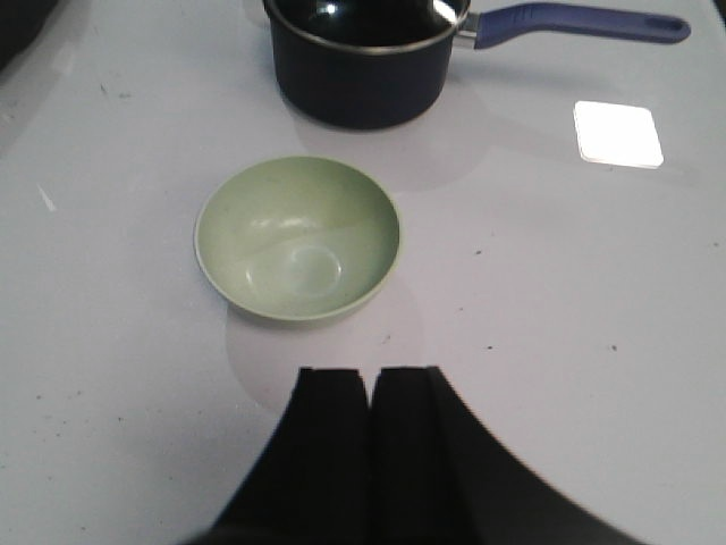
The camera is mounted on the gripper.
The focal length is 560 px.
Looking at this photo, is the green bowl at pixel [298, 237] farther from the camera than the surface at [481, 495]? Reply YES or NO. YES.
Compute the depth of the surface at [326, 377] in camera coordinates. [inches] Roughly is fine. 4in.
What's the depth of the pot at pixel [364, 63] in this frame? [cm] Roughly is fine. 43cm.
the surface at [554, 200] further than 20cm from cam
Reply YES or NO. YES.
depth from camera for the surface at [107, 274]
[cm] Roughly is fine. 40cm.
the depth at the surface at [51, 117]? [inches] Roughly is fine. 19in.
